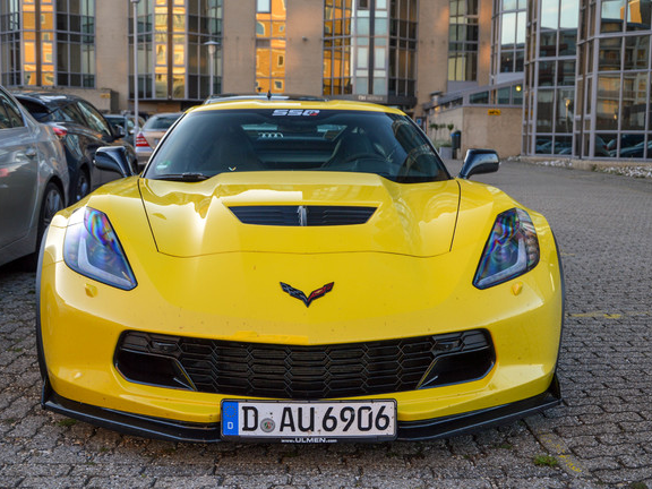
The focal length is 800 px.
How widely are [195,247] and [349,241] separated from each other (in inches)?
23.6

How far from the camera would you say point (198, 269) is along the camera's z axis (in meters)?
2.98

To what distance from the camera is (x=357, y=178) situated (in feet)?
12.9

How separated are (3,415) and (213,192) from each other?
1.31 m

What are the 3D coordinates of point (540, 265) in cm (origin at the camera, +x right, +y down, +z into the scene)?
(88, 9, 327)

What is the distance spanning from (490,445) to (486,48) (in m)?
56.3

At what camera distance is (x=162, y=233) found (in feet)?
10.6

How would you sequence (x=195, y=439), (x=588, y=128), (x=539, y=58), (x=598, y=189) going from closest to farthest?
(x=195, y=439) → (x=598, y=189) → (x=588, y=128) → (x=539, y=58)

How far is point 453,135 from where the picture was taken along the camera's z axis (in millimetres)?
38616

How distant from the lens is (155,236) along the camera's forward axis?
127 inches

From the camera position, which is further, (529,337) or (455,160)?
(455,160)

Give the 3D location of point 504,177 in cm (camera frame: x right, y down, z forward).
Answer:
(508, -192, 2273)

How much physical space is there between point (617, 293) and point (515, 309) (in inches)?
144

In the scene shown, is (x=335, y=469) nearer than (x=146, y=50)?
Yes

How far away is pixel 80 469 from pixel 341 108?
2858mm

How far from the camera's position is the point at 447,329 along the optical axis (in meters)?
2.83

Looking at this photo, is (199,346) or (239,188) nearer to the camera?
(199,346)

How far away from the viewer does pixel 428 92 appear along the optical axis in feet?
187

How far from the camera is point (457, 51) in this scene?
57.3 m

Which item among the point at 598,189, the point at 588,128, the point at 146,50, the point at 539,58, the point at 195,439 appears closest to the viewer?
the point at 195,439

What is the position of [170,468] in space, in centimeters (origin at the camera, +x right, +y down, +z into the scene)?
(-56, 81, 289)

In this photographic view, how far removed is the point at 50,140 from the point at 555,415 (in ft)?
16.1

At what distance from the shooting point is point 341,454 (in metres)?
3.02
